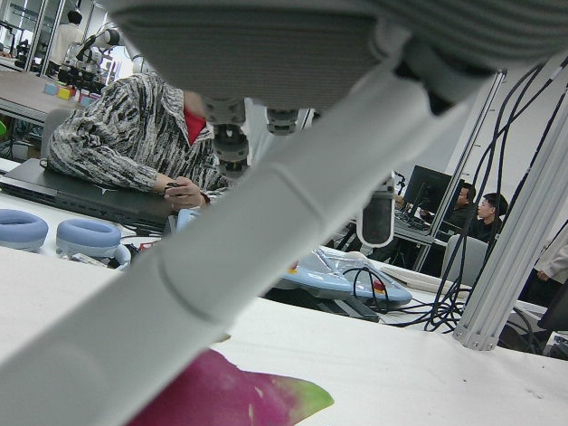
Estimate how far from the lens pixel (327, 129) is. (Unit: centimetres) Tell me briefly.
In this image, the depth of pixel (327, 129) is roughly 7.2 cm.
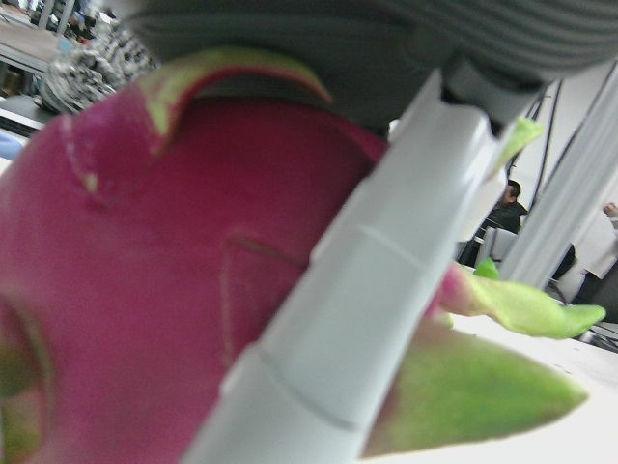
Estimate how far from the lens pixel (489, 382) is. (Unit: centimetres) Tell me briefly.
In this image, the depth of pixel (489, 382) is roughly 8.8 cm.
